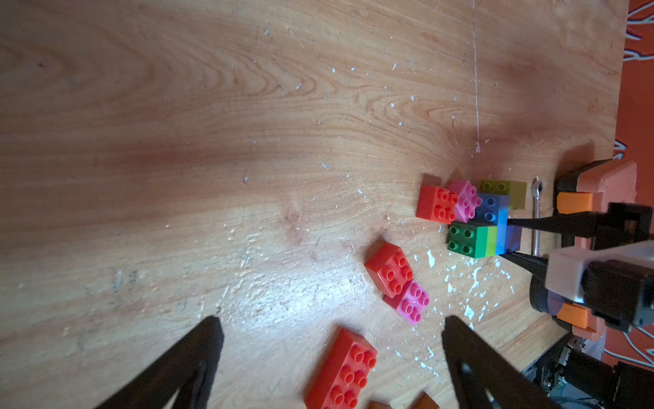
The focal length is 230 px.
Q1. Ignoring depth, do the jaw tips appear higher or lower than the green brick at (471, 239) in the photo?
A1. Lower.

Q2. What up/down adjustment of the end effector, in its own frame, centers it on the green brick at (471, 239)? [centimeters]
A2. down by 5.7

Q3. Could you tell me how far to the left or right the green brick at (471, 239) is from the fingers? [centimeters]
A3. right by 14.9

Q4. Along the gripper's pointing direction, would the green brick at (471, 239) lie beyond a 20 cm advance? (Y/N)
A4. N.

